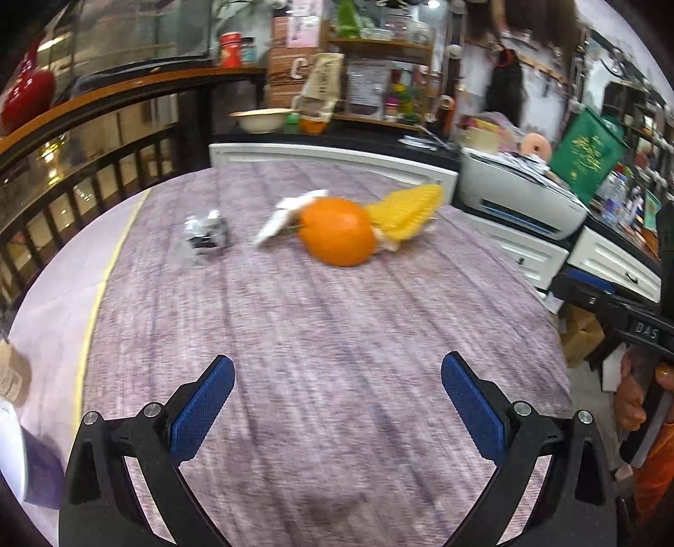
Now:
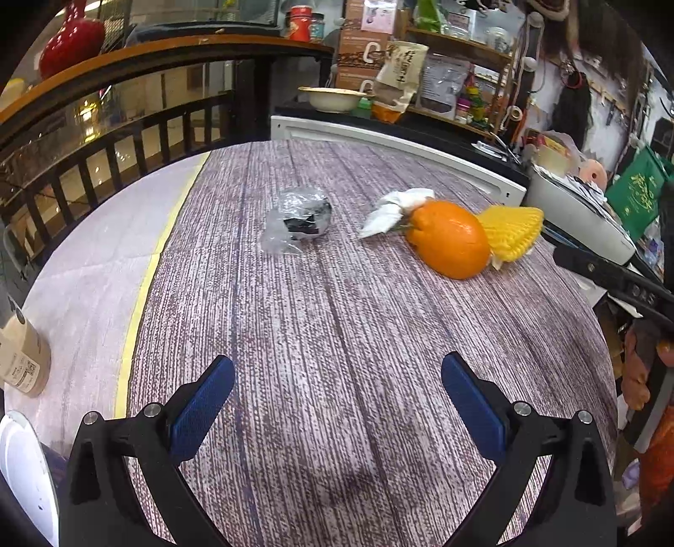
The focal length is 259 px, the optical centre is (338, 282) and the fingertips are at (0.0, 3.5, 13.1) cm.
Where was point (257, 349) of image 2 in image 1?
[168, 342]
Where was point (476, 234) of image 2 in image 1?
[356, 221]
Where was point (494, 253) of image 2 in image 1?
[384, 235]
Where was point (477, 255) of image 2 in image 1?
[360, 240]
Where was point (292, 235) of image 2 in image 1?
[197, 250]
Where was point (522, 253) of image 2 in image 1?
[419, 230]
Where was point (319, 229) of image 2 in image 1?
[217, 242]
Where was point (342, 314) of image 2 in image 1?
[232, 309]
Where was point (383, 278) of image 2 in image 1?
[272, 275]
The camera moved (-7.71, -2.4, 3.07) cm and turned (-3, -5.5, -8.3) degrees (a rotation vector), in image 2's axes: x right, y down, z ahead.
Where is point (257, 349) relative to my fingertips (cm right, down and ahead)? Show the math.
Same point in image 1: (168, 342)
Lens distortion: too large to triangulate
Estimated depth: about 16.5 cm
Right of the camera: about -5.4 cm
Down from the camera: about 4.5 cm
Offset = (right, down, depth) - fingertips = (-5.4, 4.5, 16.5) - (0.0, 3.5, 13.1) = (-5.4, 1.0, 3.4) cm
Between the fingers? no
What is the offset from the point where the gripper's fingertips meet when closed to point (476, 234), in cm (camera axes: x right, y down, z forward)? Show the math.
Same point in image 1: (356, 221)
Lens distortion: too large to triangulate
Estimated depth: about 21.2 cm
Right of the camera: about 12.8 cm
Down from the camera: about -4.4 cm
Offset = (right, down, depth) - fingertips = (12.8, -4.4, 21.2) - (0.0, 3.5, 13.1) = (12.8, -7.9, 8.1) cm
Between the fingers? no
